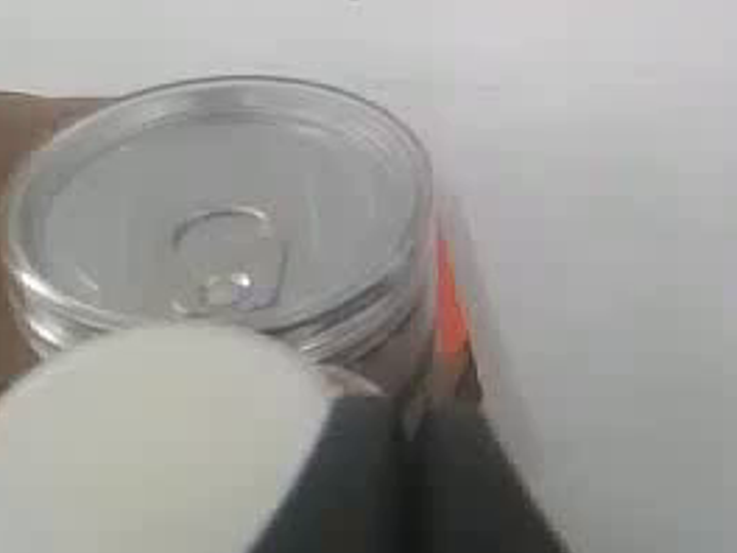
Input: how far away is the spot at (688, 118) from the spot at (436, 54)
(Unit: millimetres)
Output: 97 millimetres
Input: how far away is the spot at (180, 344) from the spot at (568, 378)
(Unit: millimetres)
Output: 231 millimetres
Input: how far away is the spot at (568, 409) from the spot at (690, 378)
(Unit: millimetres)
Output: 34 millimetres
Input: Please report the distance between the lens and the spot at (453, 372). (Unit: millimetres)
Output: 331 millimetres
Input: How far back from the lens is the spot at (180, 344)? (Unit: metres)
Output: 0.14 metres
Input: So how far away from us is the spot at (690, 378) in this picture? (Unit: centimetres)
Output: 36 centimetres
